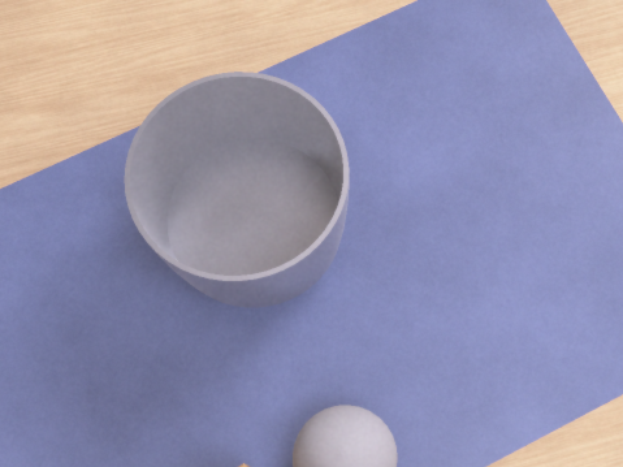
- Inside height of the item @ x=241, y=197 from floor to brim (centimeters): 5.2
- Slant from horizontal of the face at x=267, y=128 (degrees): 84
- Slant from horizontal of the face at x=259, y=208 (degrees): 0
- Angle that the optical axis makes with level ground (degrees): 71
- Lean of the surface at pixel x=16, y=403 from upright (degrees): 90
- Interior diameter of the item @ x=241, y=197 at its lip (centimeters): 8.5
